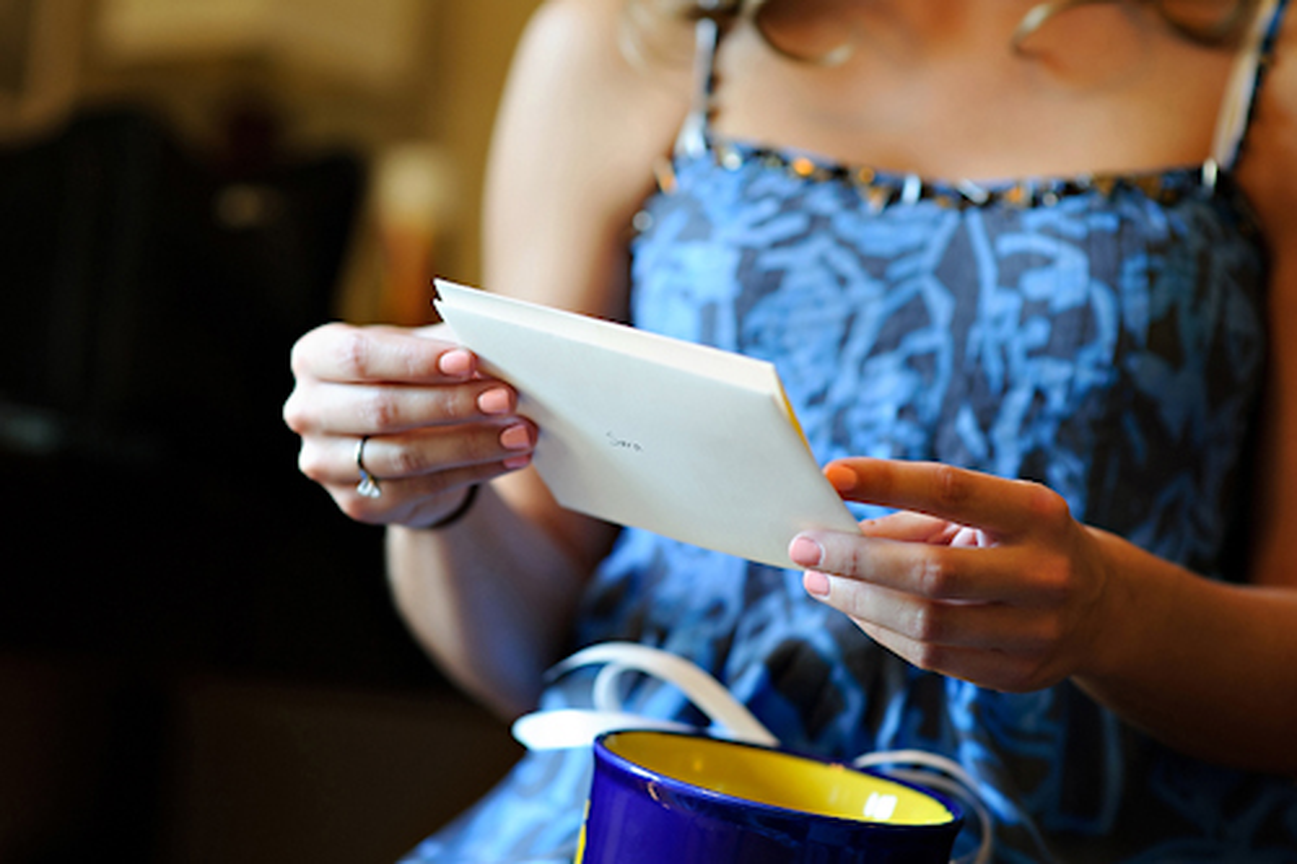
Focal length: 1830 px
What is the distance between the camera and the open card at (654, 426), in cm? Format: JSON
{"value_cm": 54.1}

